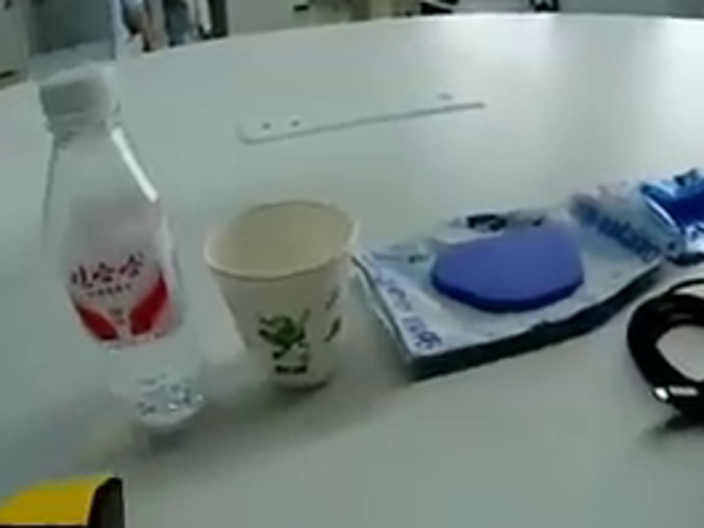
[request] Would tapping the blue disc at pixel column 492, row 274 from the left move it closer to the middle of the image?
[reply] No.
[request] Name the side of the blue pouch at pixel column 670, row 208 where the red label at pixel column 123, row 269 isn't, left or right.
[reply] Right.
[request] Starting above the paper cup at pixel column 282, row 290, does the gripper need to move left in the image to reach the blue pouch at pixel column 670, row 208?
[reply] No.
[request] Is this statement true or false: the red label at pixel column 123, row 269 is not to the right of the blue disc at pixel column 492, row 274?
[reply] True.
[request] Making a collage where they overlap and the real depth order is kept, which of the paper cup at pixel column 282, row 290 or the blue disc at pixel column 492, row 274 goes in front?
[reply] The paper cup.
